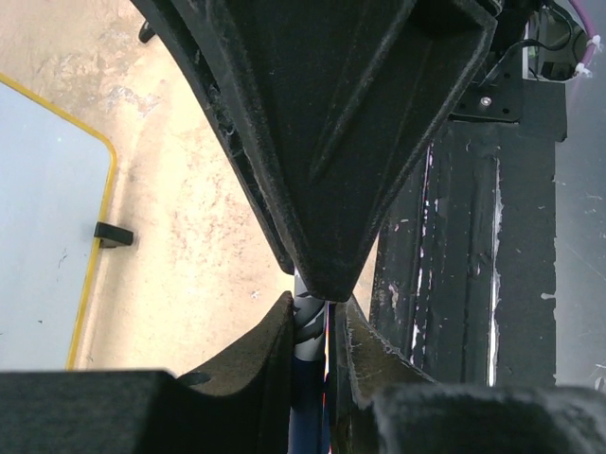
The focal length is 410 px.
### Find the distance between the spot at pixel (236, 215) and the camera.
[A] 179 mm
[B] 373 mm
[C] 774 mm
B

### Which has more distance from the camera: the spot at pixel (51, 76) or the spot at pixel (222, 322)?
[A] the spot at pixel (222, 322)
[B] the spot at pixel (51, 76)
B

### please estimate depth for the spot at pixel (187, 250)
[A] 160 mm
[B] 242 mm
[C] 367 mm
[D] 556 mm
C

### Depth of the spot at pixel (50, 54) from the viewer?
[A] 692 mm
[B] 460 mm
B

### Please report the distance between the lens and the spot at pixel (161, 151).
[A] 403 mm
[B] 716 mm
A

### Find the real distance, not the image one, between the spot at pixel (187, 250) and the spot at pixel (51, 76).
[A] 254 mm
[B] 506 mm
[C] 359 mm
A

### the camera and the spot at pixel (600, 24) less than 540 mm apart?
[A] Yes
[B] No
A

